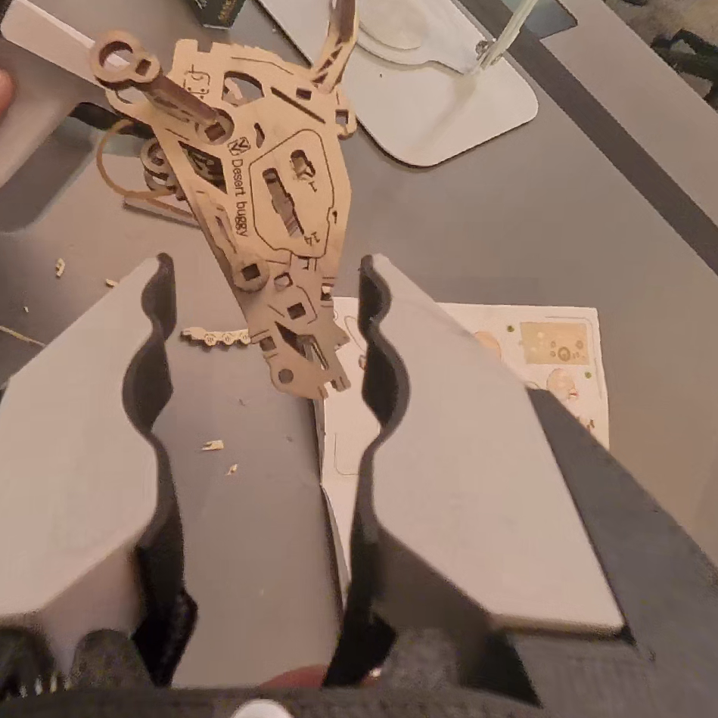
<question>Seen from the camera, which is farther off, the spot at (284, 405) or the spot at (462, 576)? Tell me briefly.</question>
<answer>That's the spot at (284, 405).</answer>
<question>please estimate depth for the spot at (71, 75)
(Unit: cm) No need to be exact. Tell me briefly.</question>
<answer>That's 16 cm.</answer>
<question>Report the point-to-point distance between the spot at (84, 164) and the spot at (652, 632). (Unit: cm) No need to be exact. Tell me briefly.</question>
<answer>Estimated: 20 cm.</answer>
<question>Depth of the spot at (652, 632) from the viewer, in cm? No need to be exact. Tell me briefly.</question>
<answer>Approximately 7 cm.</answer>
